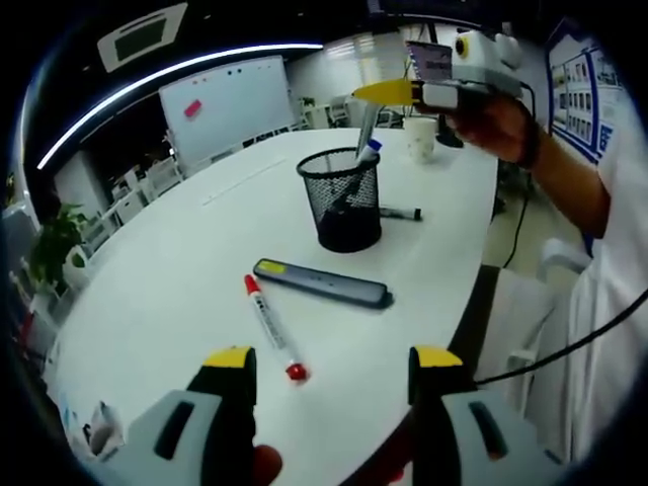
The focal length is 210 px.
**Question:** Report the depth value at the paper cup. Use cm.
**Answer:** 37 centimeters

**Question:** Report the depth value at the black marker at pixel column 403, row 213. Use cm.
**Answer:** 27 centimeters

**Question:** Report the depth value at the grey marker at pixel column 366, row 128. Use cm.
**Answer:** 19 centimeters

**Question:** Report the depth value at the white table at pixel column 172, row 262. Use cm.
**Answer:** 31 centimeters

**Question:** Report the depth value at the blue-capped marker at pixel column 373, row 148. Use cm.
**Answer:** 19 centimeters

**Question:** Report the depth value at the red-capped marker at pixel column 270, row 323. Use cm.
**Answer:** 17 centimeters

